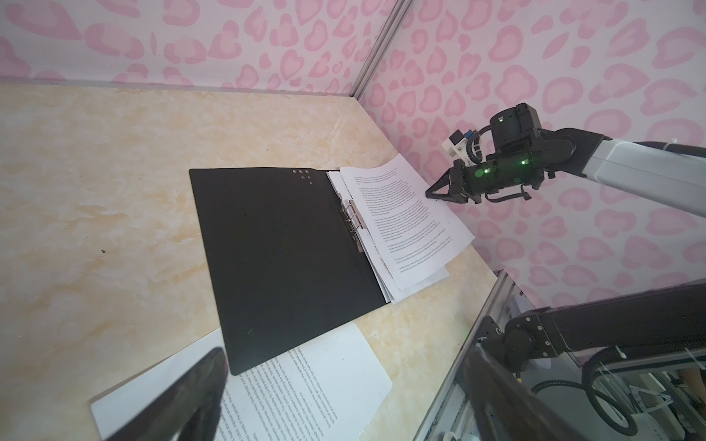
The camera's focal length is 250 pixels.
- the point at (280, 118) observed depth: 598 millimetres
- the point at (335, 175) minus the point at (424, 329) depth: 103 millimetres
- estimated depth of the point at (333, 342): 376 millimetres
